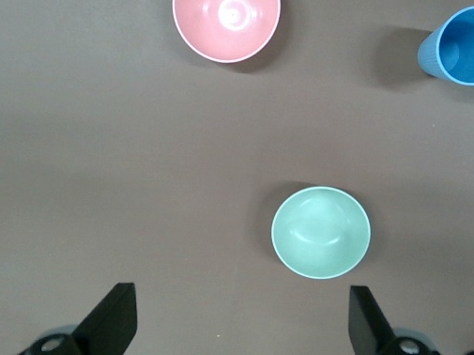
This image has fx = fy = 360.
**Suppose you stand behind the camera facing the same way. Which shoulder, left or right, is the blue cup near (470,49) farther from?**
left

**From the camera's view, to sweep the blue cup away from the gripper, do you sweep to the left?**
no

